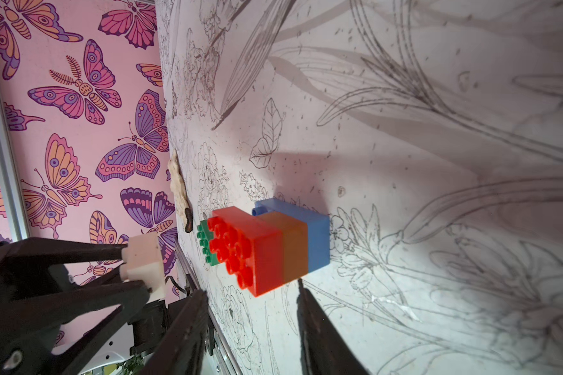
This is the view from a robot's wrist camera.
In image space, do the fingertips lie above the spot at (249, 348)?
yes
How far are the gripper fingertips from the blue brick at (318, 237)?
about 61 mm
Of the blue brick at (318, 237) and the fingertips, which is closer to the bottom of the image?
the fingertips
